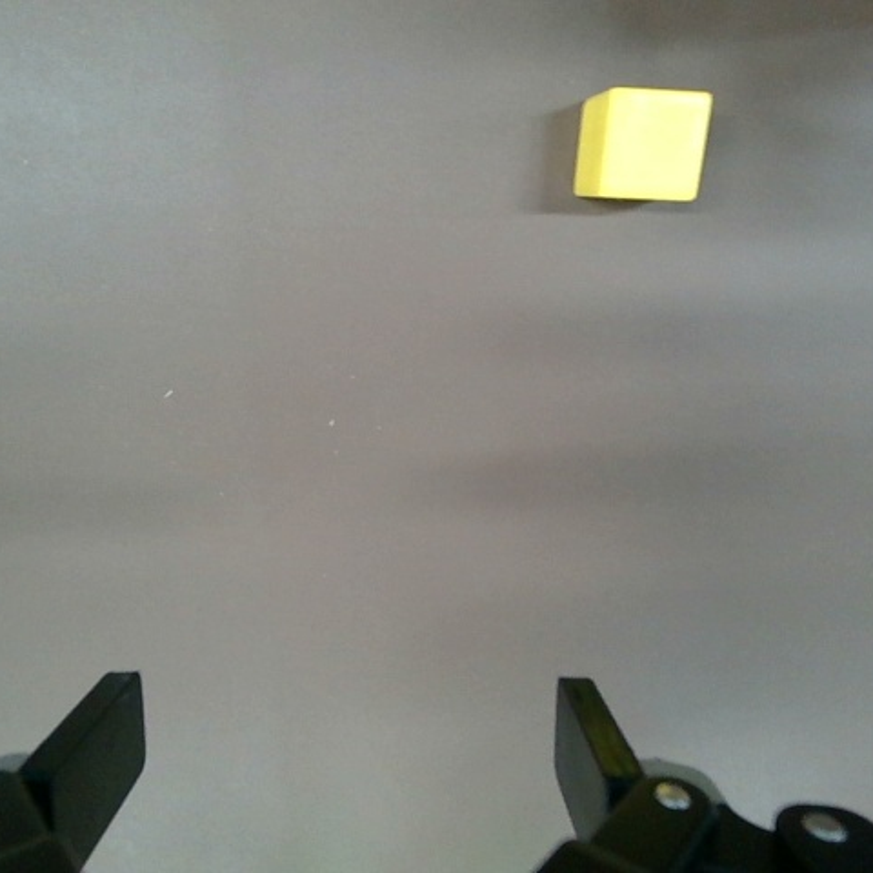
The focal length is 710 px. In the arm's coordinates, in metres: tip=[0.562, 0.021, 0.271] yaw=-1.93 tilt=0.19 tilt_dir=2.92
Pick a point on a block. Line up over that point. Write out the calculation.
Block: pixel (642, 135)
Where the gripper would land: (367, 402)
Gap right in the picture ≈ 0.137 m
Gap up in the picture ≈ 0.143 m
Picture right, in the arm's axes = (cos(yaw), sin(yaw)) = (cos(-1.93), sin(-1.93)) = (-0.352, -0.936)
Picture up, in the arm's axes = (-sin(yaw), cos(yaw)) = (0.936, -0.352)
Move = gap right × picture right + gap up × picture up = 0.137 × (-0.352, -0.936) + 0.143 × (0.936, -0.352) = (0.086, -0.179) m
Target = tip + move = (0.562, 0.021) + (0.086, -0.179) = (0.648, -0.158) m
Distance to move = √(0.086² + (-0.179)²) = 0.199 m
Lined up before moving (within 0.02 m)? 0.199 ≥ 0.02, so no
